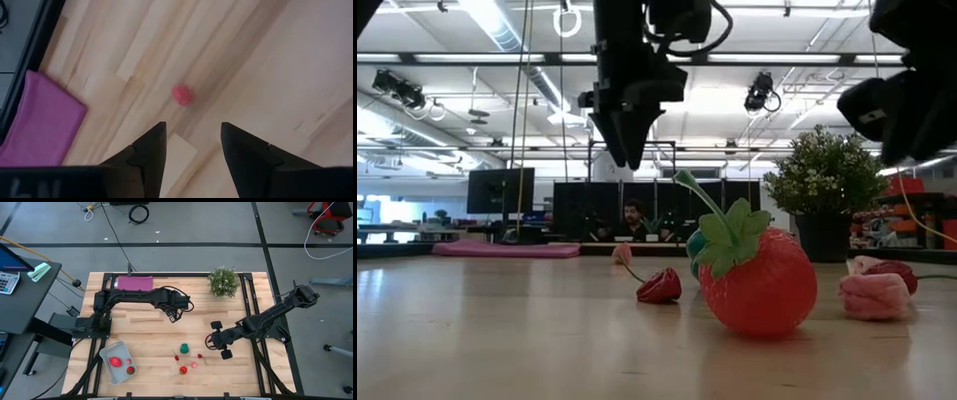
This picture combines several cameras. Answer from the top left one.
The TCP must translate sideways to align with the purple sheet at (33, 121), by 25.5 centimeters to the left.
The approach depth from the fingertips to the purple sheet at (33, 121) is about 17.1 centimeters.
